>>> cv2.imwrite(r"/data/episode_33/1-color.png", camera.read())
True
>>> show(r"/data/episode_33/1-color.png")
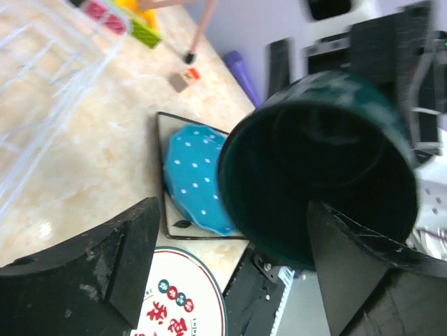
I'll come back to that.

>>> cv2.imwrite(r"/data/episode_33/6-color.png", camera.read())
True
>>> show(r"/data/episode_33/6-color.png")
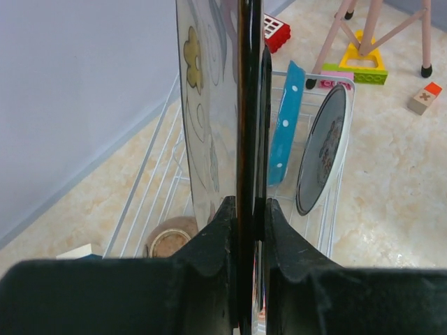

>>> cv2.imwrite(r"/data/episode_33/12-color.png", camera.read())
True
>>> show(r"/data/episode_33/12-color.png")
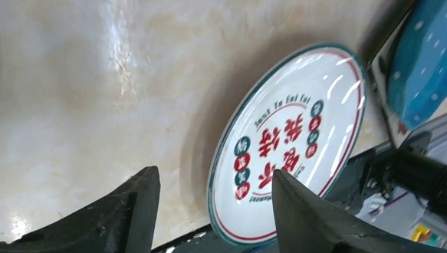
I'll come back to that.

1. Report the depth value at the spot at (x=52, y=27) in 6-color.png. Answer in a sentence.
The camera sees the spot at (x=52, y=27) in 6-color.png at a depth of 46.3 cm.
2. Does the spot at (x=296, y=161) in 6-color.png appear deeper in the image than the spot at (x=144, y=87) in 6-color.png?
nope
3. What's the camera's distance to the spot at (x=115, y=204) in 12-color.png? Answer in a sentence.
The distance from the camera to the spot at (x=115, y=204) in 12-color.png comes out to 9.7 cm.
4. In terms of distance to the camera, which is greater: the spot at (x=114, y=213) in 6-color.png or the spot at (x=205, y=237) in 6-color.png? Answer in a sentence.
For the spot at (x=114, y=213) in 6-color.png versus the spot at (x=205, y=237) in 6-color.png, the deeper object is the spot at (x=114, y=213) in 6-color.png.
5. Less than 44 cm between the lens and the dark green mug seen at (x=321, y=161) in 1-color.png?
yep
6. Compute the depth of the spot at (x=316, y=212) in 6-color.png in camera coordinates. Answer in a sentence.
In camera coordinates, the spot at (x=316, y=212) in 6-color.png has a depth of 50.8 cm.
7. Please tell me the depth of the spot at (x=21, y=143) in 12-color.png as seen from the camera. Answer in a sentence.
Looking through the camera, the spot at (x=21, y=143) in 12-color.png is about 16.9 cm away.
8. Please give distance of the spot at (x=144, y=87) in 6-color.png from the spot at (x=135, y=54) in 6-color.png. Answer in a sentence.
distance from the spot at (x=144, y=87) in 6-color.png to the spot at (x=135, y=54) in 6-color.png is roughly 7.6 cm
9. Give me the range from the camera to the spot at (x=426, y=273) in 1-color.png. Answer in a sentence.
The spot at (x=426, y=273) in 1-color.png sits 5.9 cm from the camera.
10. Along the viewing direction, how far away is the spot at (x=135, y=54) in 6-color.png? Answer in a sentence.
The range from the camera to the spot at (x=135, y=54) in 6-color.png is 58.0 cm.
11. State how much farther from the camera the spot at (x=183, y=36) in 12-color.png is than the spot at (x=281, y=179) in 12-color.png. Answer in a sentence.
How much farther the spot at (x=183, y=36) in 12-color.png is than the spot at (x=281, y=179) in 12-color.png from the camera: 7.6 cm.
